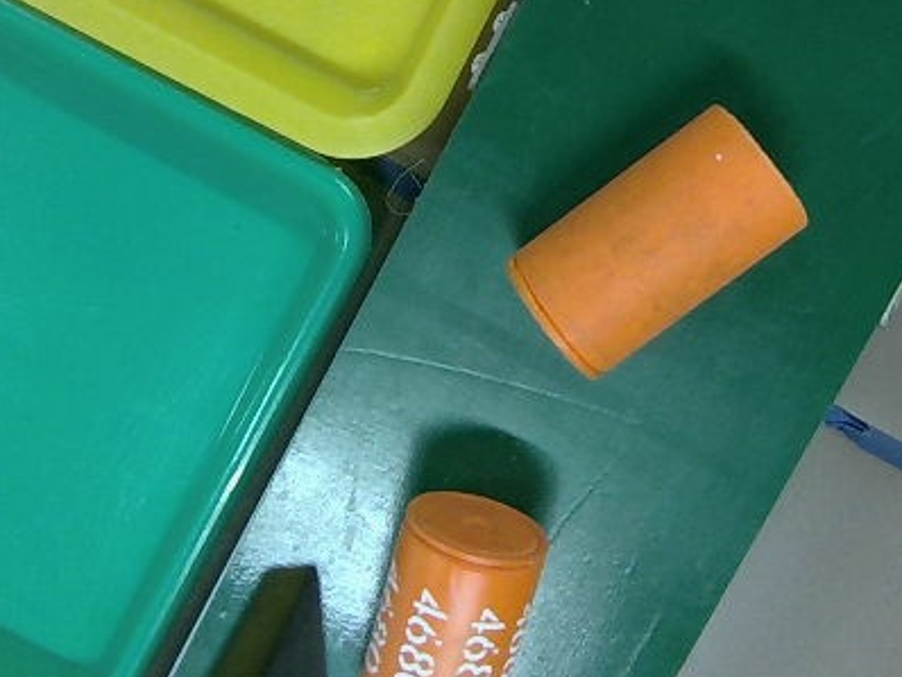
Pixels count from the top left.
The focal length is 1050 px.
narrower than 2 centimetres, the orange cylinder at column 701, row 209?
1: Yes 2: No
2
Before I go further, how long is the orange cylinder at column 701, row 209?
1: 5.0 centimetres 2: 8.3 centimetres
2
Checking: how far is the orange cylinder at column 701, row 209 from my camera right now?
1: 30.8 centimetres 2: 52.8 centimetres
1
